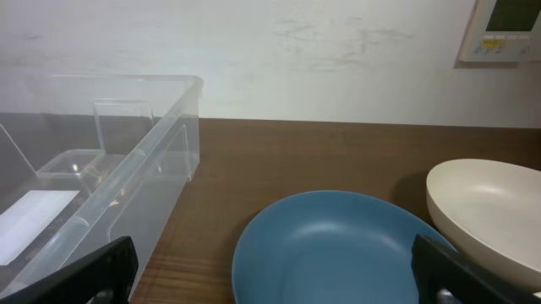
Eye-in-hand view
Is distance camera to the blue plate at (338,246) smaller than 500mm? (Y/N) Y
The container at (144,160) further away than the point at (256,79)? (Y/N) N
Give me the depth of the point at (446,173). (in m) 0.370
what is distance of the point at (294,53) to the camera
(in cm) 55.9
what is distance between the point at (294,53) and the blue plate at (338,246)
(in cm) 39.7
